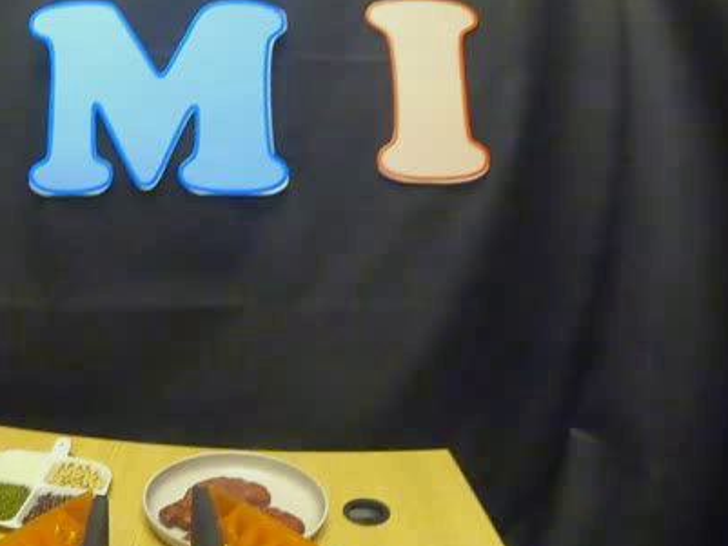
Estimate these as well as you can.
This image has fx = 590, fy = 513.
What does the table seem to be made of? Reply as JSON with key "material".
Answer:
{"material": "wood"}
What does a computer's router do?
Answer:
Directs data between networks.
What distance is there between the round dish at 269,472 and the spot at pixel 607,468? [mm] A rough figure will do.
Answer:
529
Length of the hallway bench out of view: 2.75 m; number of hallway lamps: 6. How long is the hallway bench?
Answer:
The hallway bench is 2.75 m long.
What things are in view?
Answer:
In view are the letters M and I, a dark curtain, a table, a plate of reddish-brown food, a divided tray of small grains or beans, a round black ring in the tabletop and gripper fingers.
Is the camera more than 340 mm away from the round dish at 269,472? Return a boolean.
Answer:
true
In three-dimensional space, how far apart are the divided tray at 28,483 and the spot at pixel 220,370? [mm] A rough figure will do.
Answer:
331
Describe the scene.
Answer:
A light wooden table stands in front of a dark curtain, with a blue letter M and a peach letter I above it. On the table are a round plate holding reddish-brown food and a white divided tray of small grains or beans. Orange and black gripper fingers show at the bottom edge.
